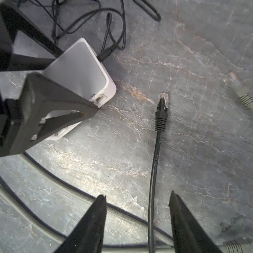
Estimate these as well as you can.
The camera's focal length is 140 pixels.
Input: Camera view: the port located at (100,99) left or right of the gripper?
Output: left
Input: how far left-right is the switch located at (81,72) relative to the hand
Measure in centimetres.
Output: left by 5.8 cm
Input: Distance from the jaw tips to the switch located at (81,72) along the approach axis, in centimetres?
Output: roughly 9.9 cm
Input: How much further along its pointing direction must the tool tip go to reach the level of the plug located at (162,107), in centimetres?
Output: roughly 9.8 cm
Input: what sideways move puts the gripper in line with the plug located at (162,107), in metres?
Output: right by 0.031 m
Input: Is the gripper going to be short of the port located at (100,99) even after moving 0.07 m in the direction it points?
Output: yes
